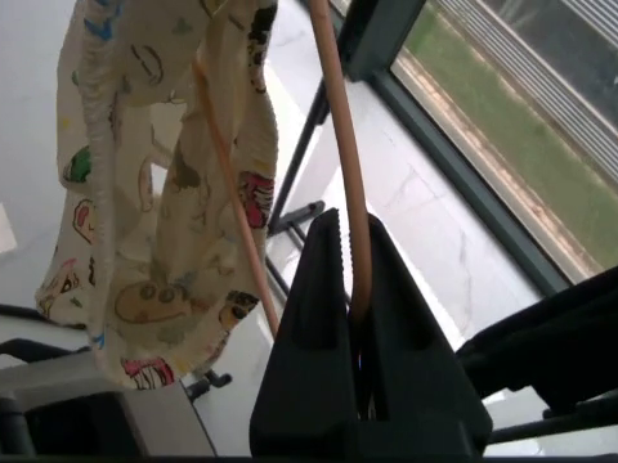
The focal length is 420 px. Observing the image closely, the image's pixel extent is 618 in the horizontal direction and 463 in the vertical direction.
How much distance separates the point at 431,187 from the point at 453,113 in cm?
26.5

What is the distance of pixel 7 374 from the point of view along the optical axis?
646mm

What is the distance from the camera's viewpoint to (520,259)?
46.18 inches

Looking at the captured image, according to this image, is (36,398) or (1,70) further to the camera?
(1,70)

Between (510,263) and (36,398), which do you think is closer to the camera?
(36,398)

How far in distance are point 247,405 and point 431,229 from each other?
677 mm

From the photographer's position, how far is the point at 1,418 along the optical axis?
0.314 m

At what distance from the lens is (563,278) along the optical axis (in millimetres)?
1158

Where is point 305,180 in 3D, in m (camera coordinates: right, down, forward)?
(-0.009, -0.142, 1.164)

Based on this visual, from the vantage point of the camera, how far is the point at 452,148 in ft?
4.288

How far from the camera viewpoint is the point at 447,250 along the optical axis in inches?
45.53

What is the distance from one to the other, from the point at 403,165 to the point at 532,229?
1.355 ft

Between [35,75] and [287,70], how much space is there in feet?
2.292

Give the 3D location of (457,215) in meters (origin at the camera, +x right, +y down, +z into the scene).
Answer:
(0.435, -0.048, 1.221)

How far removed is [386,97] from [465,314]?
73.7 cm

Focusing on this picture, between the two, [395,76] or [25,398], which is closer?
[25,398]

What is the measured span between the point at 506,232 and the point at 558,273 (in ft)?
0.573

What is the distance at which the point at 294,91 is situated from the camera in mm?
1282

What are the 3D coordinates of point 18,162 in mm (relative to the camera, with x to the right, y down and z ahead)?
(-681, -162, 967)

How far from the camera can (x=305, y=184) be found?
1159mm

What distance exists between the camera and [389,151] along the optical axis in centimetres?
129.0

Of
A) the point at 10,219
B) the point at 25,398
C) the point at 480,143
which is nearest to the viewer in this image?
the point at 25,398

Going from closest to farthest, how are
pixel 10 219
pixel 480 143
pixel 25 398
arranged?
pixel 25 398 < pixel 10 219 < pixel 480 143
